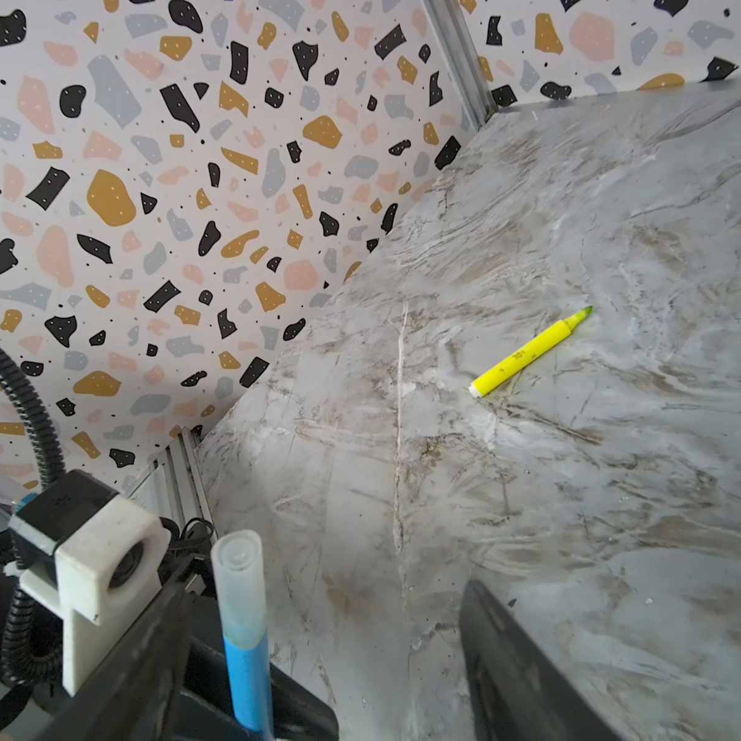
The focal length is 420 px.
Is a left pan the correct fix for the pale translucent cap at x=236, y=557 being off-centre? Yes.
If the pale translucent cap at x=236, y=557 were pushed to the right in the image, would it end up nearer the photo's centre? Yes.
